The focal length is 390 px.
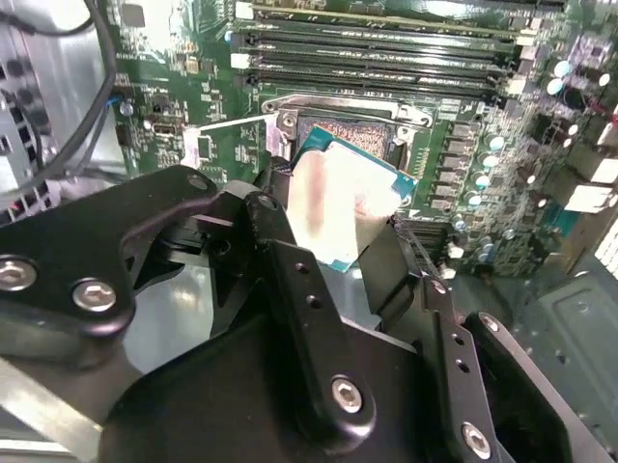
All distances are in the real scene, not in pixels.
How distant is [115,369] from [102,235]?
25mm

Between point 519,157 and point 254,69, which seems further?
point 519,157

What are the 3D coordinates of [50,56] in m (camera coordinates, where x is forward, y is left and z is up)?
(0.229, 0.155, 0.105)

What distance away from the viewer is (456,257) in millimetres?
267

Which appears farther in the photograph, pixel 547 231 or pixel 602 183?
pixel 547 231

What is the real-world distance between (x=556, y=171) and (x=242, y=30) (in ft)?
0.694

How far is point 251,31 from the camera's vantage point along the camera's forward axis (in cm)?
20.1

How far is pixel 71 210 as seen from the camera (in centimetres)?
7.3

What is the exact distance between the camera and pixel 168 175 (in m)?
0.099

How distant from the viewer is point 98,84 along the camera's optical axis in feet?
0.779

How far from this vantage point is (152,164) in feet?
0.834

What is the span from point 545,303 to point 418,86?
0.526ft

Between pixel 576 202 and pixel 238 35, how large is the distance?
216mm

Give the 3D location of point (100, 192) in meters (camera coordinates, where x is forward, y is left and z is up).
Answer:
(0.081, 0.044, 0.008)

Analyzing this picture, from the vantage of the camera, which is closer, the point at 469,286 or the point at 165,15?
the point at 165,15

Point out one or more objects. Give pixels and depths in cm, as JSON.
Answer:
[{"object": "cpu", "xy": [343, 198], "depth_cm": 14.3}]

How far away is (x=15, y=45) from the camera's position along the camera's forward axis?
226 millimetres

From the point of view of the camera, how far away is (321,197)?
0.142 m
